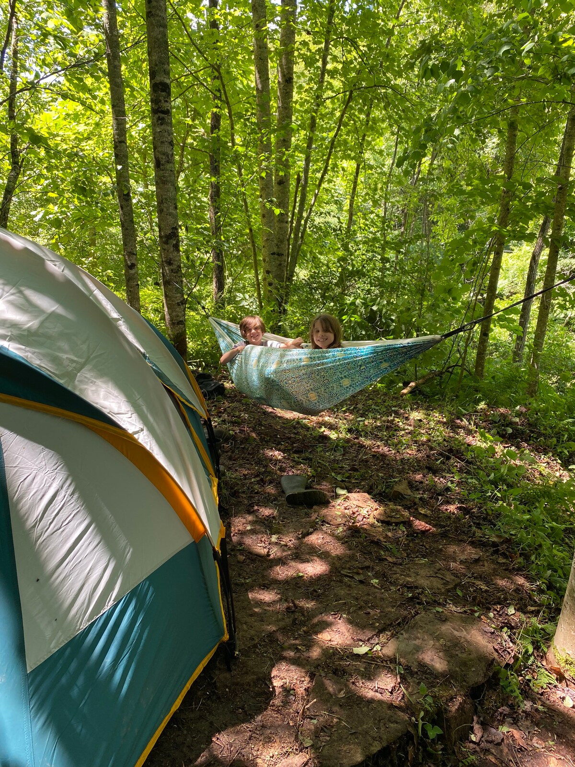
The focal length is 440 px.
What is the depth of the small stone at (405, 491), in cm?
253.5
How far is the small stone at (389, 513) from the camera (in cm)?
235.4
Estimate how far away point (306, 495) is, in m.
2.467
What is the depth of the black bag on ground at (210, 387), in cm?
383.6
